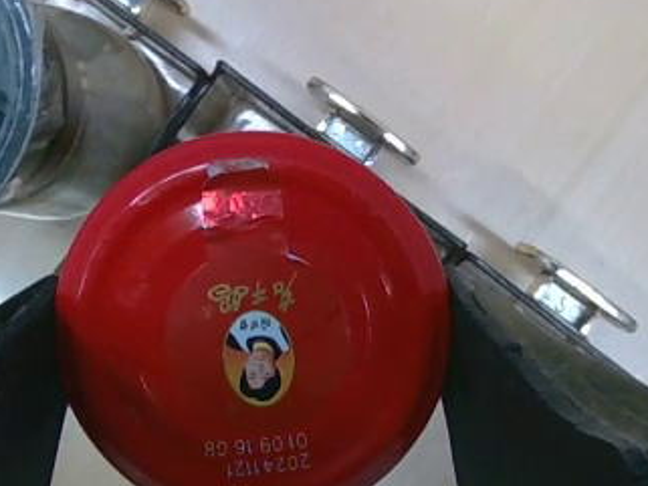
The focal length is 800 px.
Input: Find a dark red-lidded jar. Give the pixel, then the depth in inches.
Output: (255, 323), 5 in
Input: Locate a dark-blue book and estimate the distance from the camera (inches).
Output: No dark-blue book in view, so I can't say.
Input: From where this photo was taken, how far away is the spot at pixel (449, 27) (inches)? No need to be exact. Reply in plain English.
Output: The image puts the spot at pixel (449, 27) at a depth of 10 in.
